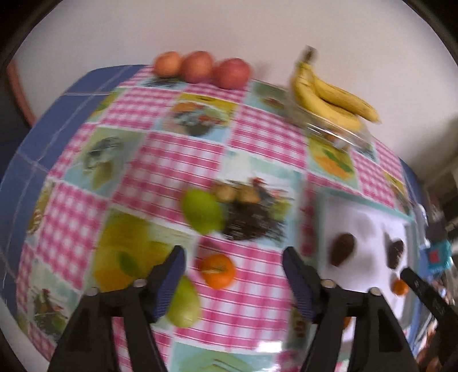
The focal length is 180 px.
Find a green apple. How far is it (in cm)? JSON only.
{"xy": [201, 210], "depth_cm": 17.0}
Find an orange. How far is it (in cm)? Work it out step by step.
Pixel: (218, 270)
Edges: (203, 280), (233, 261)
Span in pixels = sqrt((233 - 203)**2 + (280 - 261)**2) = 36 px
Physical span ~ 3.3 cm
Distance = focal length * physical span / span in pixels = 180 * 3.3 / 36 = 16.5 cm
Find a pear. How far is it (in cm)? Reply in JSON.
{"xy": [184, 305], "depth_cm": 13.2}
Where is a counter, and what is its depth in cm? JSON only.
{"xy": [257, 160], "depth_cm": 24.3}
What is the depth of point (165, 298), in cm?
7.4
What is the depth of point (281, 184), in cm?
23.6
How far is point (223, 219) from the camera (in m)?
0.185
